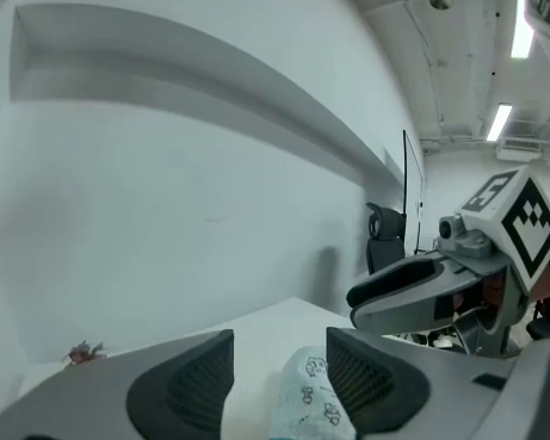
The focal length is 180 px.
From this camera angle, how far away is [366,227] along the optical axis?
129.4cm

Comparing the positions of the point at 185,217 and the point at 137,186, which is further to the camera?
the point at 185,217

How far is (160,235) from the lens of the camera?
408 mm

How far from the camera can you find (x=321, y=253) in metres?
0.878

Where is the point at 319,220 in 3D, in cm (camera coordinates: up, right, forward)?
(0.2, 21.1, 85.2)

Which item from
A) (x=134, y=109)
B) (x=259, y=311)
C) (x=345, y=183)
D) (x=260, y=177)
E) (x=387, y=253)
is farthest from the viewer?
(x=345, y=183)

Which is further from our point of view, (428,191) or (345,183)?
(428,191)

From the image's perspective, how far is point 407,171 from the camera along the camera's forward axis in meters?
1.011

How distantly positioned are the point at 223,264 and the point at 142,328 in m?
0.291

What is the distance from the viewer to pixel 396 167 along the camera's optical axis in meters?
1.378

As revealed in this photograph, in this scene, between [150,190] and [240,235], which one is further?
[240,235]

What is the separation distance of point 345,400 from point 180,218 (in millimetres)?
485

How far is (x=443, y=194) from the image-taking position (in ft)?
10.061

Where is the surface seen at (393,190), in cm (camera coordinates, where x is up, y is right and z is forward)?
(35.7, 129.4, 178.2)

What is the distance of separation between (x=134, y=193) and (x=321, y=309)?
2.083 feet

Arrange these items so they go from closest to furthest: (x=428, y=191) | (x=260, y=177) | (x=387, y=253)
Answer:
(x=260, y=177), (x=387, y=253), (x=428, y=191)

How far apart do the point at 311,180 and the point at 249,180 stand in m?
0.335

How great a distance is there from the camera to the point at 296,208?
741mm

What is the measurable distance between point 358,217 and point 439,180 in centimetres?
373.7

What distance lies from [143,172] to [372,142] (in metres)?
1.086

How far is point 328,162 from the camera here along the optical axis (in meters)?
0.895

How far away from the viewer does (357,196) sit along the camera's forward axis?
3.762 ft

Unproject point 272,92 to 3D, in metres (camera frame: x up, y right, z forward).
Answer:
(0.419, -0.009, 0.537)
